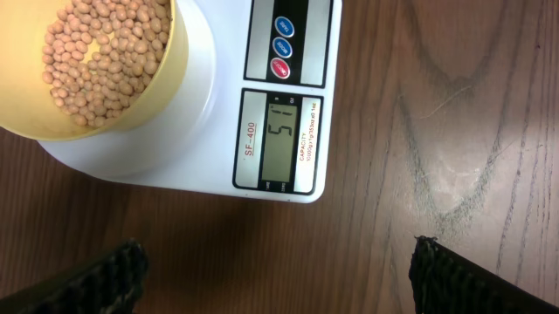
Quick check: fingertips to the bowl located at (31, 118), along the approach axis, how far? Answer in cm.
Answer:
8.3
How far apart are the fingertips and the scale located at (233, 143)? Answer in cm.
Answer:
11.3
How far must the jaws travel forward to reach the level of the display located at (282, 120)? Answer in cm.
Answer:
11.7
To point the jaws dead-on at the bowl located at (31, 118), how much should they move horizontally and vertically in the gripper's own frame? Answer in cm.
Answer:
14.3 to the left and 2.2 up
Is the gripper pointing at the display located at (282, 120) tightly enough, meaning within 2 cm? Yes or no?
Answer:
Yes.
